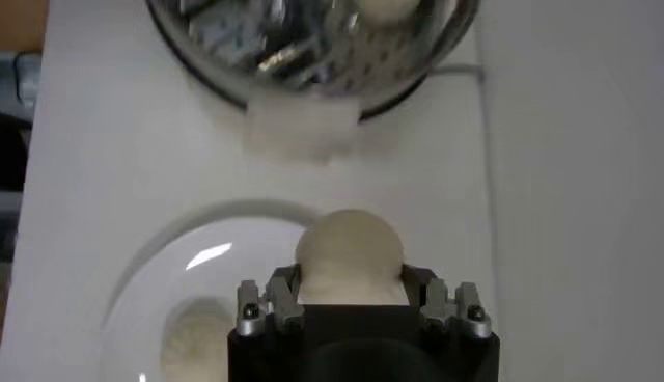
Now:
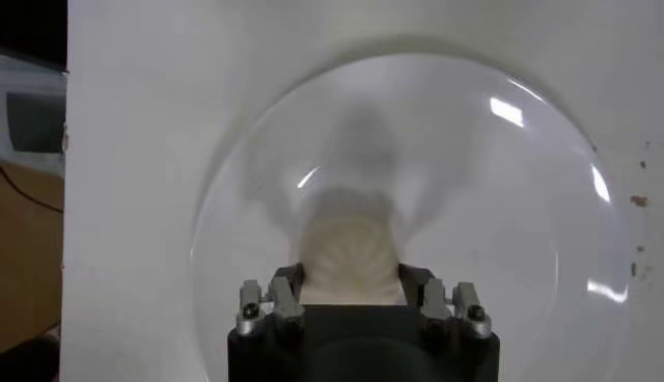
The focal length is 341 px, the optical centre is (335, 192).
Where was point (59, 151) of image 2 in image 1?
out of view
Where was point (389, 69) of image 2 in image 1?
[227, 226]
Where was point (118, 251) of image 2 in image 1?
[42, 355]
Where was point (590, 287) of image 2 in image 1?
hidden
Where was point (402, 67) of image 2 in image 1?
[235, 225]
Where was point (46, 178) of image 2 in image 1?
out of view
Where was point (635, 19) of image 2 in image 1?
[377, 185]
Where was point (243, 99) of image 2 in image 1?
[139, 244]
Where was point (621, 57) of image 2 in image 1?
[373, 206]
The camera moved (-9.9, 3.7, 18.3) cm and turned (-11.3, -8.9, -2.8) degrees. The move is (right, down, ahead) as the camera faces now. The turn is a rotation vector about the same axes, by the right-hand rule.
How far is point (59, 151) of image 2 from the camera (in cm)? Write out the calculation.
Match in image 1: out of view, so can't triangulate
Depth ~ 73.0 cm
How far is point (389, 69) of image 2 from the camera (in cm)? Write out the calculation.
Match in image 1: (227, 226)
Lens distortion: small
Corrected for the turn = (227, 226) rotated by (11.3, 8.9, 2.8) degrees = (283, 155)
Disparity in x = 283 - 389 = -106 px
Pixels from centre = 283 - 335 = -52 px
Depth = (focal length * move right - pixels from centre * move ahead) / disparity = (341 * (-9.9) - (-52) * 18.3) / (-106) = (-3375.9 - (-951.6)) / (-106) = -2424.3 / (-106) = 22.9 cm
